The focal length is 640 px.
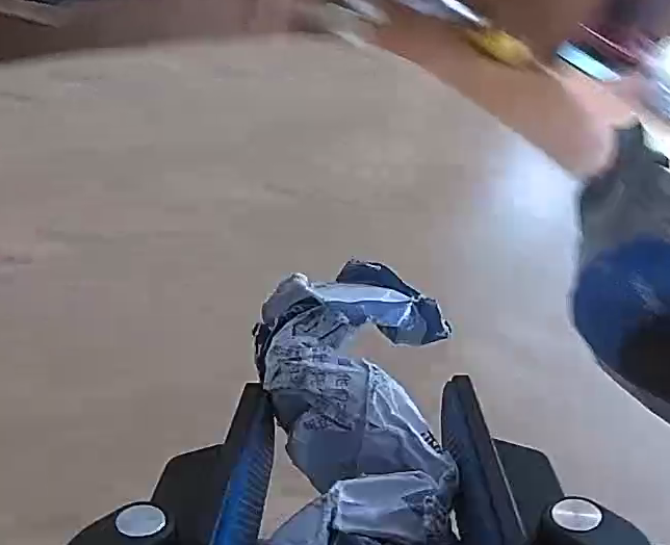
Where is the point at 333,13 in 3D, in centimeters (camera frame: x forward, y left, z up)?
(178.9, 0.7, 76.6)

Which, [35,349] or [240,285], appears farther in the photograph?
[240,285]

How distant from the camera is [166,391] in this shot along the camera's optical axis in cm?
28.9

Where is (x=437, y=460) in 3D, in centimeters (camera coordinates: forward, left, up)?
(10.8, -1.8, -3.3)

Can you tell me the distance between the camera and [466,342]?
0.36 meters

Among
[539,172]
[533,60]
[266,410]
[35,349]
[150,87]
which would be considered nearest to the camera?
[266,410]

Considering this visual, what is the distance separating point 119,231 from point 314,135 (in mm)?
182

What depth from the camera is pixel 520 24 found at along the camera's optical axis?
1.98m

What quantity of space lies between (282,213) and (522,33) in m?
1.88

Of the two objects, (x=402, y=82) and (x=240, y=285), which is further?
(x=402, y=82)

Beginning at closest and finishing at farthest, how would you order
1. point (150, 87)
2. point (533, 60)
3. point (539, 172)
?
point (150, 87) → point (539, 172) → point (533, 60)

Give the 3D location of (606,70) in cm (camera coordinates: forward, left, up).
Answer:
(221.5, -103.9, 76.9)

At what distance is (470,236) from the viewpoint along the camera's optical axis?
43.9 centimetres

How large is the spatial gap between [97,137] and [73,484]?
0.25m

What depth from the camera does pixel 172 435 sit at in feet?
0.90

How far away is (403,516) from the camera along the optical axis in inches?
3.86

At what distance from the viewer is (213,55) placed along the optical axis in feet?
1.72

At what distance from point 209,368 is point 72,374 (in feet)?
0.22

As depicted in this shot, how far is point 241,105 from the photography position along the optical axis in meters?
0.48

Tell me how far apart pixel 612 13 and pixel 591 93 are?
57.1 cm

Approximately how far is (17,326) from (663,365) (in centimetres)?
27.8

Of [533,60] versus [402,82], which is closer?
[402,82]

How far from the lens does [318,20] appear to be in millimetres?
1744
